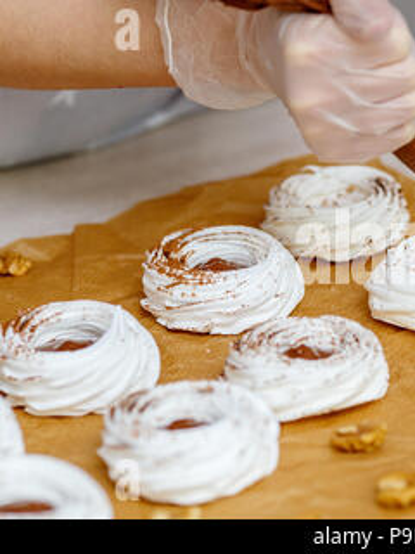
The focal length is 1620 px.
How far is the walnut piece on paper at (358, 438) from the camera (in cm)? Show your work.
Edge pixels: (330, 440), (385, 437)
Real size ≈ 2.5 cm
Apparent size = √((385 − 330)² + (440 − 437)²) = 55 px
Distance from the camera = focal length × real size ÷ apparent size = 1620 × 2.5 ÷ 55 = 73.6 cm
